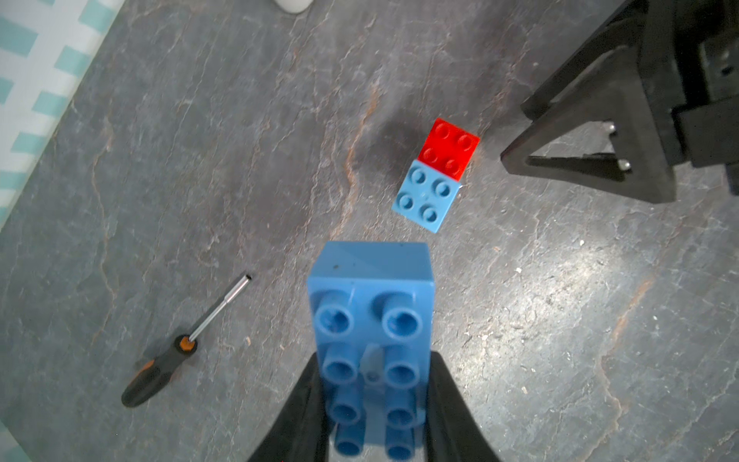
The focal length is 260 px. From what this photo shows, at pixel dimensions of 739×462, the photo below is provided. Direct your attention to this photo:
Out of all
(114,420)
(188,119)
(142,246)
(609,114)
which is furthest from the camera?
(114,420)

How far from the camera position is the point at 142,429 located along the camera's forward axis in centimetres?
31.6

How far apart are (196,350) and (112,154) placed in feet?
0.75

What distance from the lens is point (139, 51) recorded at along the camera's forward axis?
276 mm

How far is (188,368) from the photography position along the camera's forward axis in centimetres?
29.6

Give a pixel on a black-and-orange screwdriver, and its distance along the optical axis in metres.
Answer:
(160, 372), 0.271 metres

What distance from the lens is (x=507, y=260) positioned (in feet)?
0.73

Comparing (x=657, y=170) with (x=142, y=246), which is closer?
(x=657, y=170)

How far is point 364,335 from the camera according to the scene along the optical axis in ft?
0.22

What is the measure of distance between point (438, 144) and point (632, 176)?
101 millimetres

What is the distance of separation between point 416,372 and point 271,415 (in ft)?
0.96

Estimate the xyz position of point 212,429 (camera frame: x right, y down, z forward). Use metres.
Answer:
(-0.185, 0.219, 0.296)

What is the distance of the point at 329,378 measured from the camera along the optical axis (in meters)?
0.07

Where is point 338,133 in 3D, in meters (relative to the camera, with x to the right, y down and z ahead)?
(-0.033, -0.081, 0.243)

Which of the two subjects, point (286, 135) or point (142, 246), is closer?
point (286, 135)

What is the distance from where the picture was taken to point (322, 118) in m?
0.24

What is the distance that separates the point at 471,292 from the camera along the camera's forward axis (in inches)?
9.09

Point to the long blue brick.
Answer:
(370, 303)

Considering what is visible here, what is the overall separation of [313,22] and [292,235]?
0.618ft
